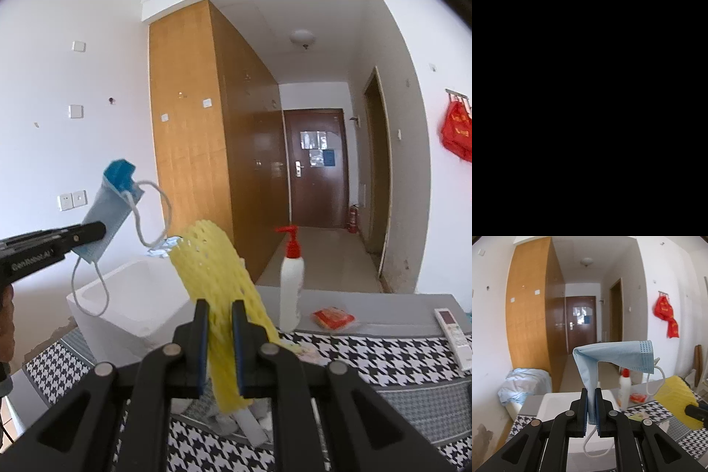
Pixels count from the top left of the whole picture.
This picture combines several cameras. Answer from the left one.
Estimate depth: pixel (63, 127).
Answer: ~33.1 inches.
Estimate how far the white foam box at (131, 292) lies from pixel (383, 175) in the physical scene.
Answer: ~107.9 inches.
What's the depth to the white foam box at (131, 292)?
Answer: ~13.9 inches.
How far is pixel (53, 318) located from pixel (296, 116)?
Answer: ~157.6 inches.
